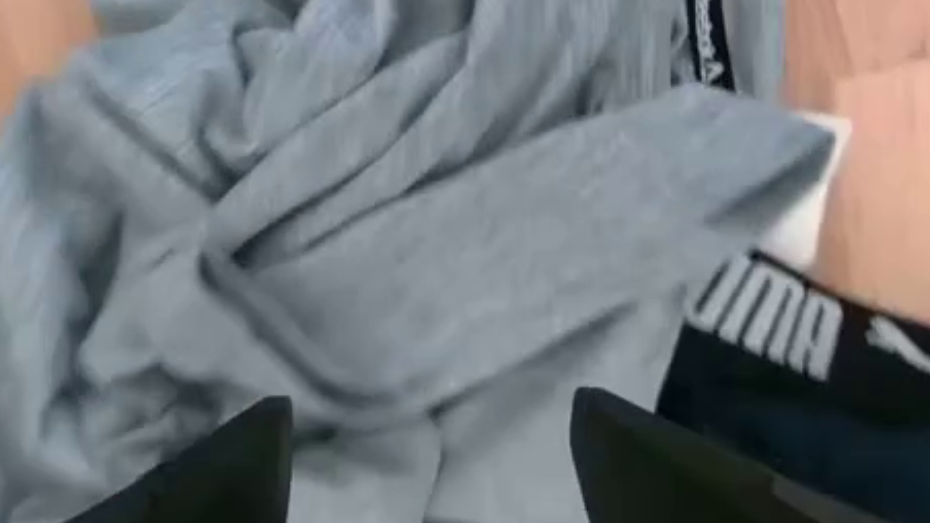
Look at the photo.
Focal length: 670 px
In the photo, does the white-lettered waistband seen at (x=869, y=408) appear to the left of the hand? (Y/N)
N

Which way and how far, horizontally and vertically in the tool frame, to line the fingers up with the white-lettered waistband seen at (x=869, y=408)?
right by 13.9 cm and down by 4.1 cm

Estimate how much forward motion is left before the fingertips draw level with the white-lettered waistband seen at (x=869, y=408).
~8.3 cm

